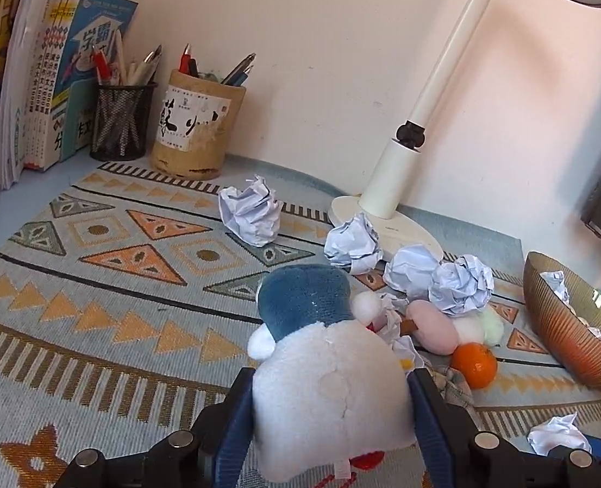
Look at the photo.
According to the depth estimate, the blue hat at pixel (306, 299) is 0.118 metres from the camera.
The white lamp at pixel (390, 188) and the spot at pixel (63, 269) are 0.364 metres apart.
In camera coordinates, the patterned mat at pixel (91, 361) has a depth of 0.146 metres.
